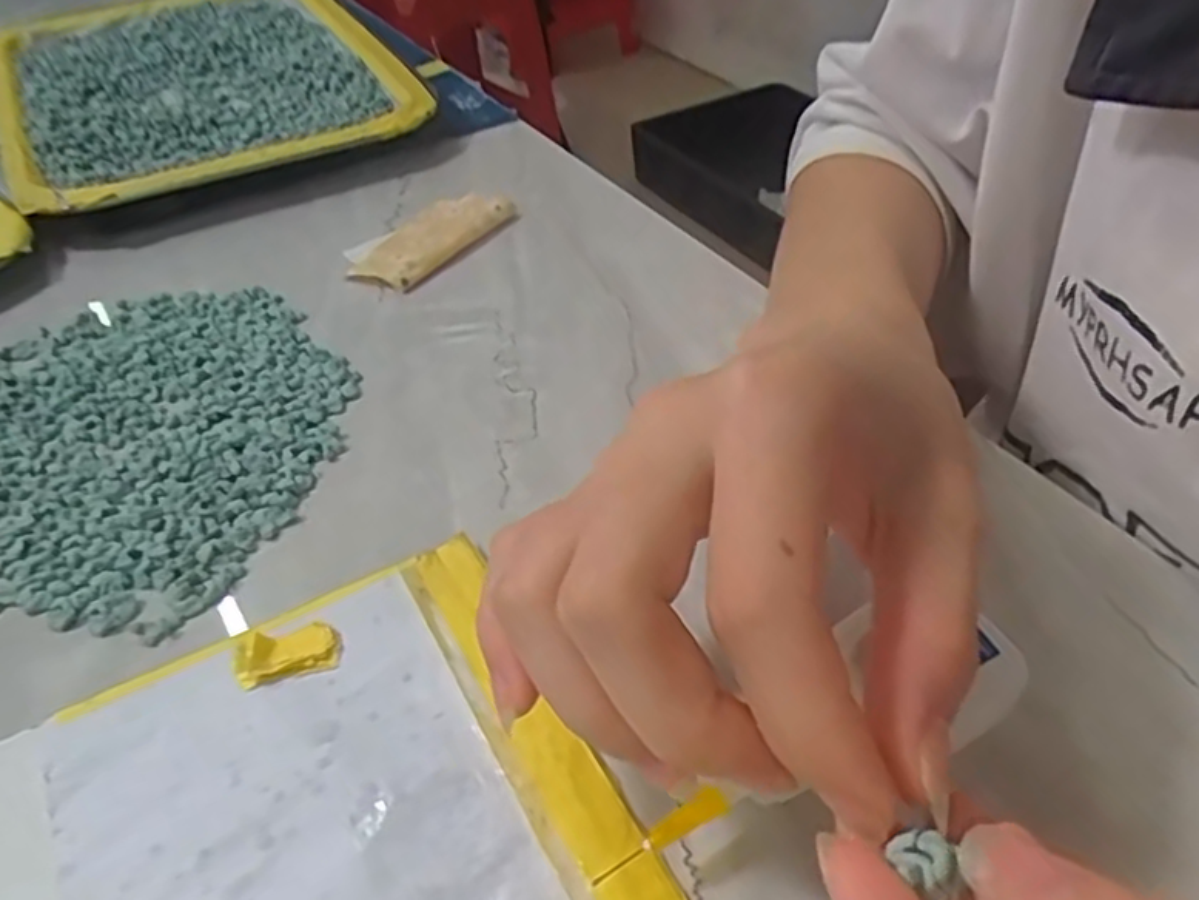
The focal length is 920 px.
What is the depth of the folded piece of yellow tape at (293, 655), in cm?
22.4
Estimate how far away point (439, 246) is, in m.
0.376
